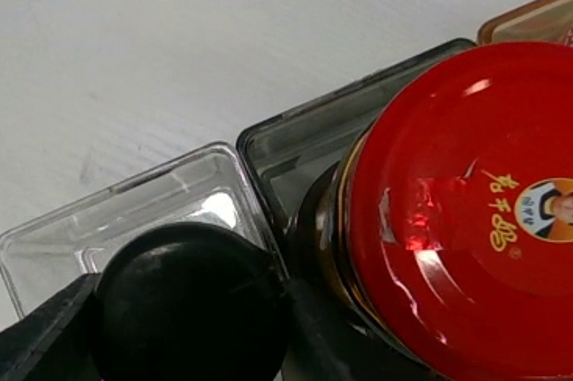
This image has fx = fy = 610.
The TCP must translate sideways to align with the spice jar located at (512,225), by 2.3 inches right.
